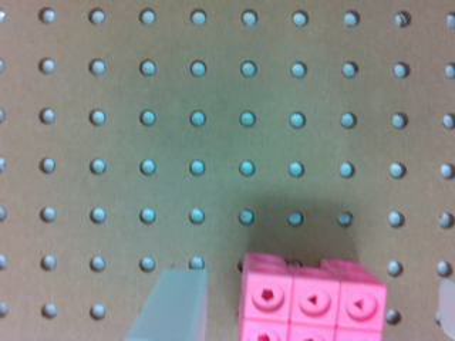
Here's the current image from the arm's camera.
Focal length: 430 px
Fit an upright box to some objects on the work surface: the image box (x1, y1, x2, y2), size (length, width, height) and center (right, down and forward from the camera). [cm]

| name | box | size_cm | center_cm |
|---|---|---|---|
| pink plastic block | [239, 253, 293, 323] | [2.2, 2.1, 4.0] | [1.6, 5.2, 20.2] |
| pink plastic block | [290, 267, 340, 328] | [2.0, 1.9, 4.0] | [3.7, 5.3, 20.2] |
| pink plastic block | [321, 260, 387, 331] | [2.1, 2.0, 3.9] | [5.6, 5.5, 20.2] |

